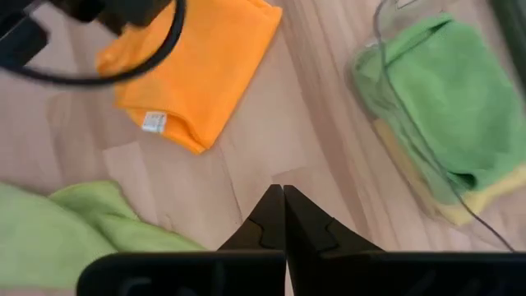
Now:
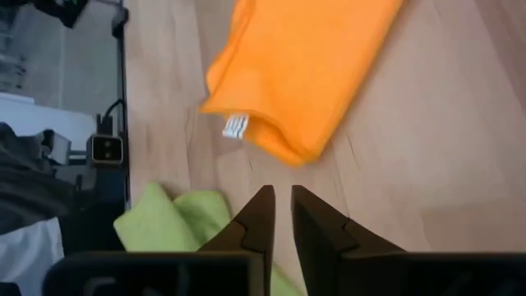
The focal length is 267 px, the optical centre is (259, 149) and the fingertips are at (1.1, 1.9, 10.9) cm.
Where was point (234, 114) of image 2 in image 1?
[151, 112]
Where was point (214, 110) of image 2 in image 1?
[131, 107]
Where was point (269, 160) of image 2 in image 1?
[169, 150]
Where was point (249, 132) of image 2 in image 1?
[166, 127]
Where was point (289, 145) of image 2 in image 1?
[193, 138]
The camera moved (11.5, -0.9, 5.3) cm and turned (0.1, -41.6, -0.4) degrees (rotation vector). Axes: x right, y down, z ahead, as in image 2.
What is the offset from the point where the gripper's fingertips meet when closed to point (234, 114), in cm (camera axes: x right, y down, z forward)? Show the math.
Match in image 1: (151, 112)
Lens distortion: small
Without the rotation = (151, 112) rotated by (-0.1, 41.6, 0.4) degrees = (354, 113)
Shift in x = 354 - 234 = 120 px
Pixels from centre = 354 - 259 = 95 px
Depth = (focal length × move right - pixels from centre × move ahead) / shift = (267 × 11.5 - 95 × 5.3) / 120 = (3070.5 - 503.5) / 120 = 2567 / 120 = 21.4 cm
Right of the camera = (x - centre x) × depth / focal length = (234 - 259) × 21.4 / 267 = -2.0 cm
Down from the camera = (y - centre y) × depth / focal length = (114 - 149) × 21.4 / 267 = -2.8 cm
From the fingertips = (right, down, depth) - fingertips = (-2.0, -2.8, 21.4) - (1.1, 1.9, 10.9) = (-3.1, -4.7, 10.5) cm
Would the fingertips close on that exact spot? no
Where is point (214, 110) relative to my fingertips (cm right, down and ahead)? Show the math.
Match in image 1: (131, 107)
Lens distortion: small
Without the rotation = (131, 107) rotated by (-0.1, 41.6, 0.4) degrees = (336, 110)
Shift in x = 336 - 214 = 122 px
Pixels from centre = 336 - 259 = 77 px
Depth = (focal length × move right - pixels from centre × move ahead) / shift = (267 × 11.5 - 77 × 5.3) / 122 = (3070.5 - 408.1) / 122 = 2662.4 / 122 = 21.8 cm
Right of the camera = (x - centre x) × depth / focal length = (214 - 259) × 21.8 / 267 = -3.7 cm
Down from the camera = (y - centre y) × depth / focal length = (110 - 149) × 21.8 / 267 = -3.2 cm
From the fingertips = (right, down, depth) - fingertips = (-3.7, -3.2, 21.8) - (1.1, 1.9, 10.9) = (-4.8, -5.1, 10.9) cm
Would the fingertips close on that exact spot? no
